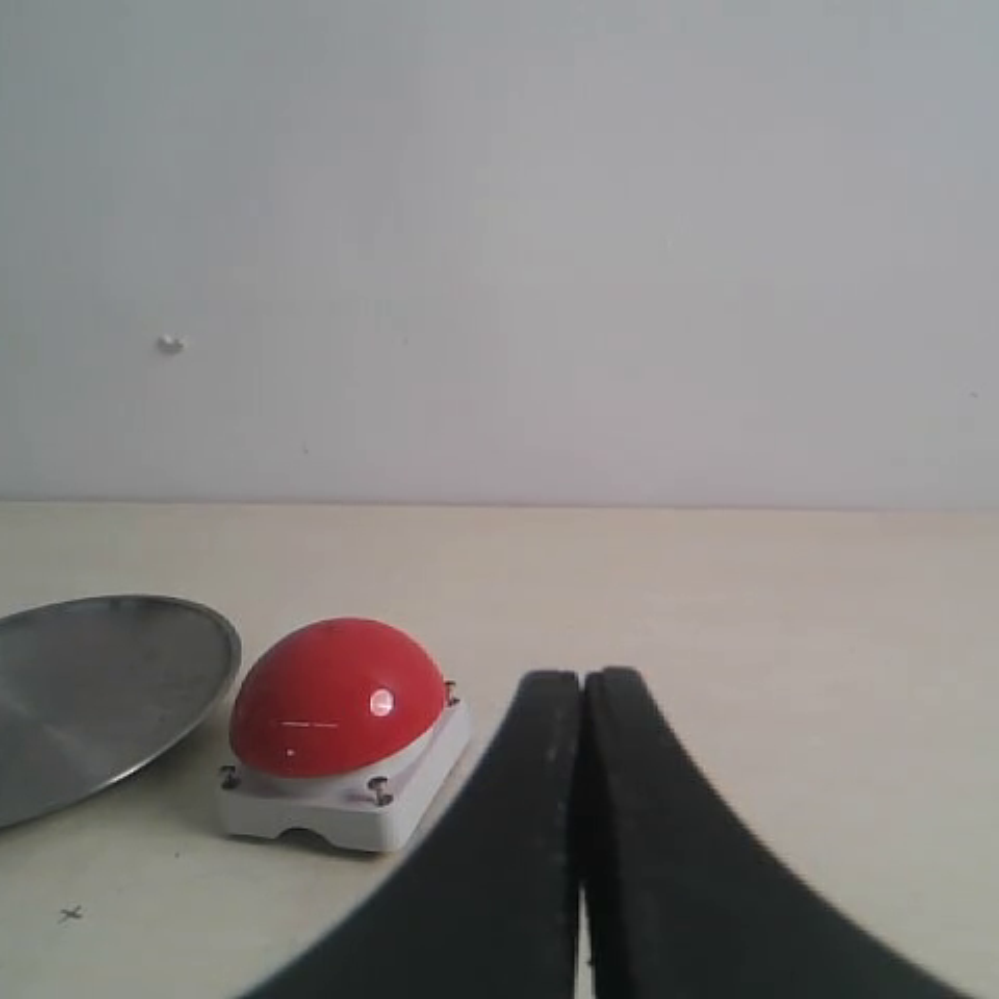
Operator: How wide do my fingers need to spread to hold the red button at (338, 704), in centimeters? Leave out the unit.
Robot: 10.2
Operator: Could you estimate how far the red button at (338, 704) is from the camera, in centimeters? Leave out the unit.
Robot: 42.0
